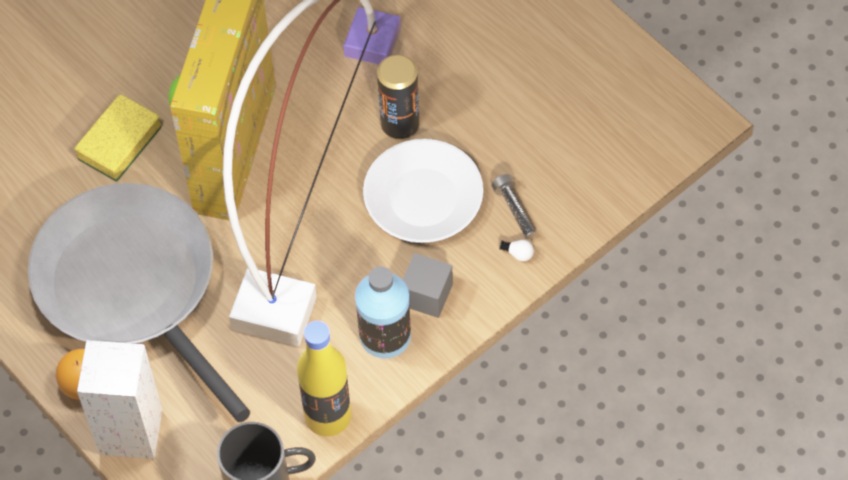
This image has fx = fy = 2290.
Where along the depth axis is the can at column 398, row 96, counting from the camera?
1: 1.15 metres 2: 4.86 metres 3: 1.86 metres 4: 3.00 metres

4

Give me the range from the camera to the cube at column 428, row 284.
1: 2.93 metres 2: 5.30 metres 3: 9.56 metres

1

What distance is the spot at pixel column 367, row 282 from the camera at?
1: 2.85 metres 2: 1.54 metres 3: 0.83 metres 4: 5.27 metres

1

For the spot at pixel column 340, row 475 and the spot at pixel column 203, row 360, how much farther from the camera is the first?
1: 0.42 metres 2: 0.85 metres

2

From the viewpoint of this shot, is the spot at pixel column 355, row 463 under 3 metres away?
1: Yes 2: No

2

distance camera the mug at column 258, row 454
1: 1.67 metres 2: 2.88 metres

2

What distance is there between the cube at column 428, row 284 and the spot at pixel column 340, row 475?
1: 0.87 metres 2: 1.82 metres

1

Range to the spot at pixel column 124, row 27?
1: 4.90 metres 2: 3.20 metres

2

